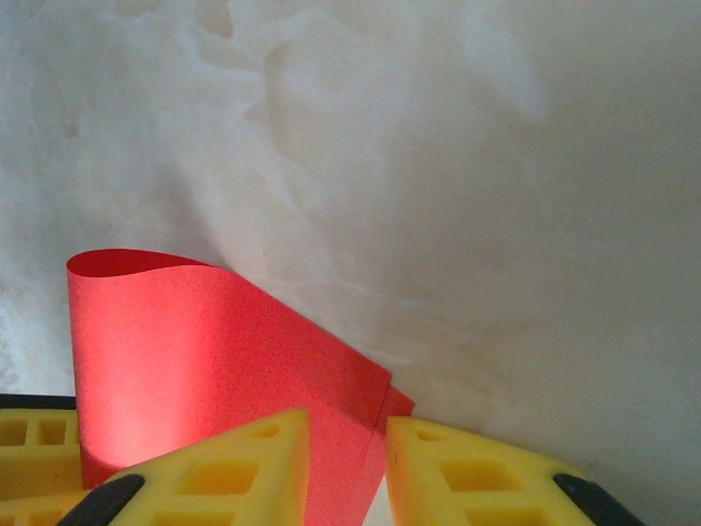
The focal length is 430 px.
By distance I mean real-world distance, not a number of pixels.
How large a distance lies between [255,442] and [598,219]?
0.213ft

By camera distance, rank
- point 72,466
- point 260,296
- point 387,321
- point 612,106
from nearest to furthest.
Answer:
1. point 612,106
2. point 387,321
3. point 260,296
4. point 72,466

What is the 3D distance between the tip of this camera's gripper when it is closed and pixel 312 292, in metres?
0.031

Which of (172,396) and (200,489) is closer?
(200,489)

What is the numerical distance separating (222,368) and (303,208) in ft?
0.177

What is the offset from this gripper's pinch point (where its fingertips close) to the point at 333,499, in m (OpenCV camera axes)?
(-0.005, 0.023, 0.014)

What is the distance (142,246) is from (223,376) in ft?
0.171

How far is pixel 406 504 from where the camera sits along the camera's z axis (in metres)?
0.074

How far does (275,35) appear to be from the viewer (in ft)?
0.288

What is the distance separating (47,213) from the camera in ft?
0.584

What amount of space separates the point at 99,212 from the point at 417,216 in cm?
12.4

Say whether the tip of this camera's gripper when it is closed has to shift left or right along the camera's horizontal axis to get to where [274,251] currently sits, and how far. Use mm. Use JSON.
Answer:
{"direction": "left", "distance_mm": 19}

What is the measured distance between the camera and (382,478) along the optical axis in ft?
0.318

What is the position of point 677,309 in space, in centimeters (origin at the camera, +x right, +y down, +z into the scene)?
(4.4, 0.6, 5.8)

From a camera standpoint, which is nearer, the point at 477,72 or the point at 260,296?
the point at 477,72

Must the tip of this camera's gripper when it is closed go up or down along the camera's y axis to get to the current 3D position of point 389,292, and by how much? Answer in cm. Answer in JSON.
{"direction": "up", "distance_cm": 3.1}

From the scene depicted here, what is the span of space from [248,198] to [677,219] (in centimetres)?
8.3

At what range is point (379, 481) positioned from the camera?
9.8cm

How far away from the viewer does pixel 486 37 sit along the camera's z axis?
6.4cm

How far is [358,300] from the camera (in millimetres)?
90

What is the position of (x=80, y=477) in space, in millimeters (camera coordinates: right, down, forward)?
(-89, 69, 140)

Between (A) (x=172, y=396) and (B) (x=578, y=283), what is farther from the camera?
(A) (x=172, y=396)

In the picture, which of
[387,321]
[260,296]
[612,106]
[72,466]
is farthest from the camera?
[72,466]

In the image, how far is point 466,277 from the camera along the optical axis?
7.5 centimetres

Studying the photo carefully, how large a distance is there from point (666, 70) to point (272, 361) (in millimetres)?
95

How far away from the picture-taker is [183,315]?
0.115m

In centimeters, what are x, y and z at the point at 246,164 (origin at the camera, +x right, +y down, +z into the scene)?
(-2.4, -2.4, 10.1)
